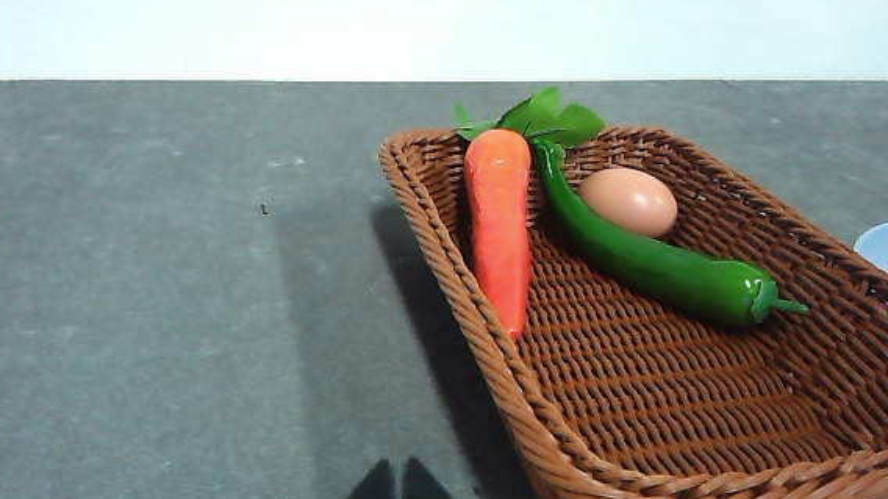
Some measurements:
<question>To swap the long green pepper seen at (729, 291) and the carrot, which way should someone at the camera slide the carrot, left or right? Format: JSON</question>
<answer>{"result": "right"}</answer>
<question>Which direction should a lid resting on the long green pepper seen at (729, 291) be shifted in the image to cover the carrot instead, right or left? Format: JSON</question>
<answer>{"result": "left"}</answer>
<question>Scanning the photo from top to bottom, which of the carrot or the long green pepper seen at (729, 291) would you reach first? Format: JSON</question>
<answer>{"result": "the carrot"}</answer>
